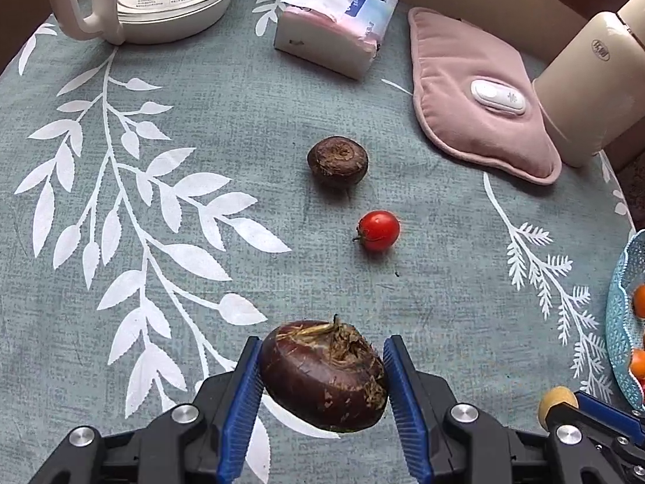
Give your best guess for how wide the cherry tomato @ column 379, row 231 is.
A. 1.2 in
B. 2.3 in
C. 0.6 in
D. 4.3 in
A
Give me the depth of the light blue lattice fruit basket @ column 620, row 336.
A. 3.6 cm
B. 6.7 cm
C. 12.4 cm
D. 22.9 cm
D
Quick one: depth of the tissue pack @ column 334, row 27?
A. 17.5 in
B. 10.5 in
B
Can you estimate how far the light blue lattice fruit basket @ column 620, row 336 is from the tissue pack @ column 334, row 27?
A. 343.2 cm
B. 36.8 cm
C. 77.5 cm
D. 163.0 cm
B
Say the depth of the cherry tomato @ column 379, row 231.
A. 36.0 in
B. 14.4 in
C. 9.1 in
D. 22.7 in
C
